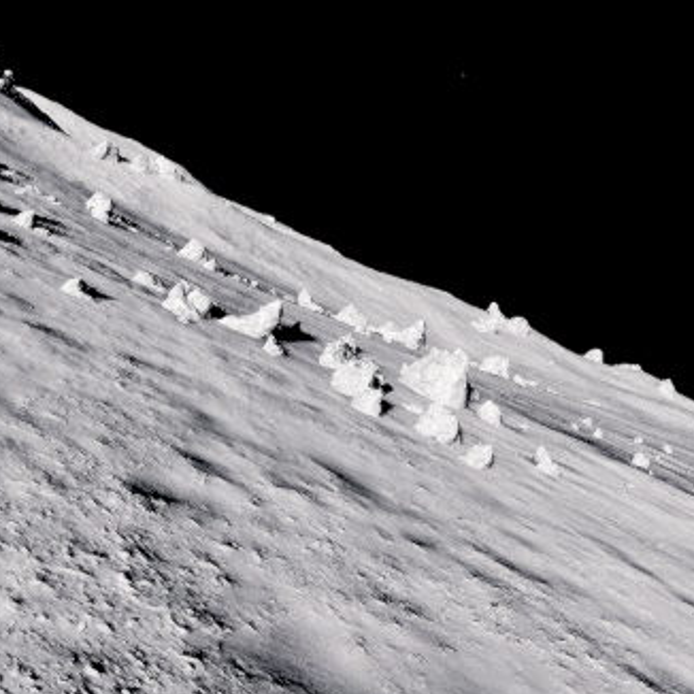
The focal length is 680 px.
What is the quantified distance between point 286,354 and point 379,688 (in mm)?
10161

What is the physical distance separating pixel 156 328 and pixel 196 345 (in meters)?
0.79

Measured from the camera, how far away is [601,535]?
10.3 m

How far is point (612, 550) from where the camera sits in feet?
32.0

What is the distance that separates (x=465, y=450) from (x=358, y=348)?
8332 millimetres

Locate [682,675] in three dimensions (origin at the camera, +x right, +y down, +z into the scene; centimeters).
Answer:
(322, 309, 670)

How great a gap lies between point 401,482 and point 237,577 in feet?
13.5

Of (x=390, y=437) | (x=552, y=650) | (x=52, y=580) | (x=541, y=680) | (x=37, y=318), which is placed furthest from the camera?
(x=390, y=437)

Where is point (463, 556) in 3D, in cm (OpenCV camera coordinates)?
(125, 215, 738)

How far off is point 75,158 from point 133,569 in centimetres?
8081

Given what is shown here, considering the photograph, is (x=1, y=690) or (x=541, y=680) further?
(x=541, y=680)

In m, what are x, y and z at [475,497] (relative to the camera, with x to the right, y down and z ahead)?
(1.85, 2.05, 9.76)

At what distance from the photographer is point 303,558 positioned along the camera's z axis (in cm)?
597

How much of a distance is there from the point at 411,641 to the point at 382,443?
5.26 meters

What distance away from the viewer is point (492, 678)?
5336mm

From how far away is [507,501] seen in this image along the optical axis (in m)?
10.1

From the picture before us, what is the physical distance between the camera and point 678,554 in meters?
10.9

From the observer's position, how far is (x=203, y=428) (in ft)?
26.6

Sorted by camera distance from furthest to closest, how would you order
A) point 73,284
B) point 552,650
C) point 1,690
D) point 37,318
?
point 73,284, point 37,318, point 552,650, point 1,690

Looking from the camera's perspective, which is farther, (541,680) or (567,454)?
(567,454)

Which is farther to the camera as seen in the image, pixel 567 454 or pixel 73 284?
pixel 567 454

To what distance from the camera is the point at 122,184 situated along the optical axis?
74270 millimetres

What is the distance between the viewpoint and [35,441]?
19.9 feet
